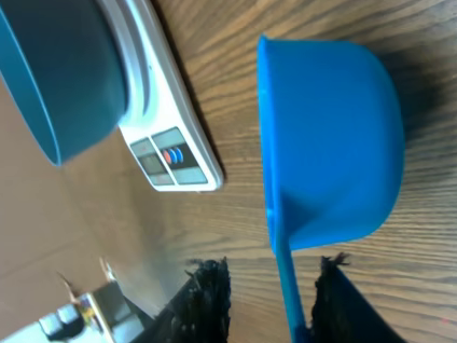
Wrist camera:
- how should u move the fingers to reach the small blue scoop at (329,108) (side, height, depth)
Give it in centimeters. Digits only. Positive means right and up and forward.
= [1.5, 4.0, 2.6]
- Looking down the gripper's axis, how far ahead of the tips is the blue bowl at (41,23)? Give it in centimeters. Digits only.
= 16.3
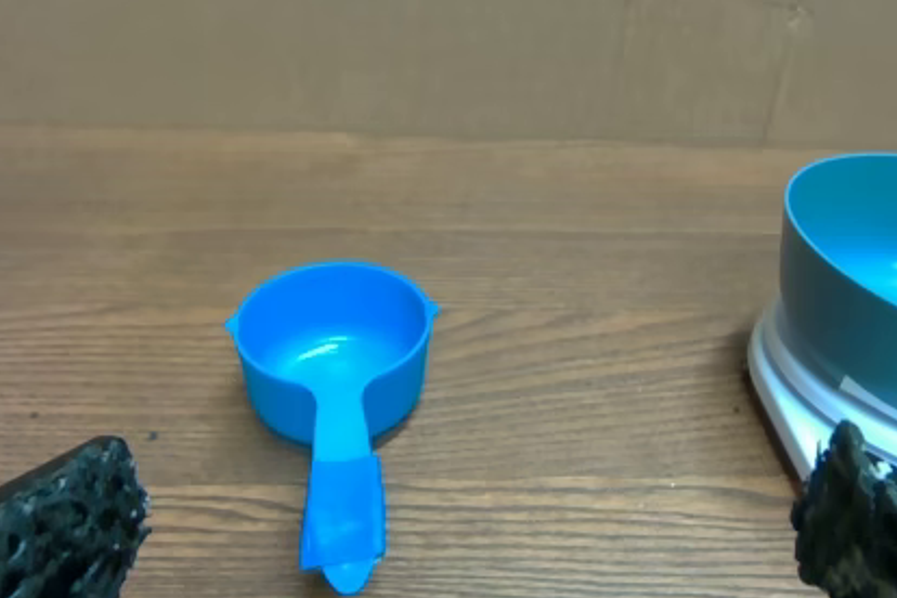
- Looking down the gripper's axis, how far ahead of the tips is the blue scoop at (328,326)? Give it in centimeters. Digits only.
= 22.7
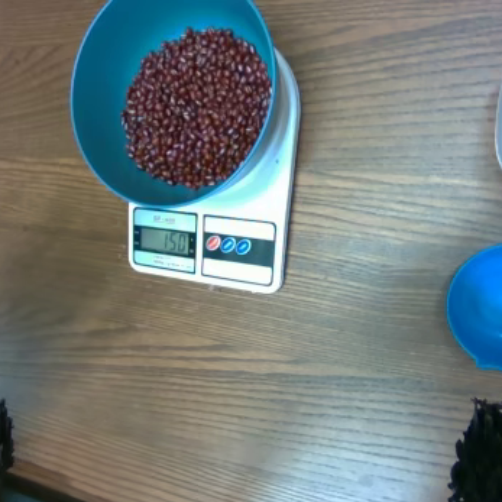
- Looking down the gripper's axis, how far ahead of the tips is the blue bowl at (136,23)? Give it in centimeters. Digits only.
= 33.6
